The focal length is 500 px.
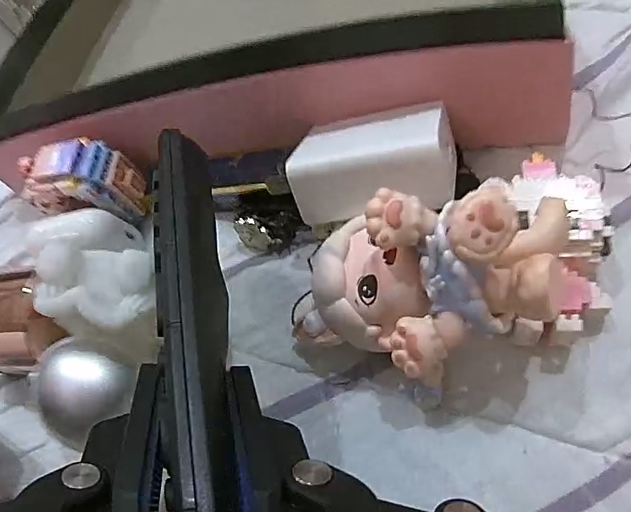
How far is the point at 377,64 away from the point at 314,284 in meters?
0.07

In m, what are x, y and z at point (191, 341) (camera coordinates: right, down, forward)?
(-0.024, 0.017, 0.095)

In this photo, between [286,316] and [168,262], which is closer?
[168,262]

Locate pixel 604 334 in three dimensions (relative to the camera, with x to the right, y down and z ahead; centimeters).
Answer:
(9.1, 2.3, 13.4)

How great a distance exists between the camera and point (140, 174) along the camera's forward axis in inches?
8.16

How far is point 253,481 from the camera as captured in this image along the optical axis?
0.245 ft

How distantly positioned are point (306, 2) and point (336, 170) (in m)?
0.15

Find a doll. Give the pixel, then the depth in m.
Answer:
(426,285), 0.127 m

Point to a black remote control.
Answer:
(187, 317)

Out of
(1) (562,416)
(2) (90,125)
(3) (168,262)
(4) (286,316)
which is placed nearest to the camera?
(3) (168,262)

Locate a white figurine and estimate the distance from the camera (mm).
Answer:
[91, 273], 149 mm

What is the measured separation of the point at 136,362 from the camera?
15.0cm

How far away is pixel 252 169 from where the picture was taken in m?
0.19

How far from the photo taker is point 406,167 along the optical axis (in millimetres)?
144

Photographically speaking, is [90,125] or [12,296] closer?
[12,296]

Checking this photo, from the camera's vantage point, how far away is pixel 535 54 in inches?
5.45

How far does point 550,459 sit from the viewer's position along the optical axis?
0.12 meters

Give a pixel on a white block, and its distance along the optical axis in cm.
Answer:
(377, 164), 14.7 cm

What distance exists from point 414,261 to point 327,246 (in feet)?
0.09

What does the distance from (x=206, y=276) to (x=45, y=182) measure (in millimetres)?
119

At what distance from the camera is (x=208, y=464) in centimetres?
8.2
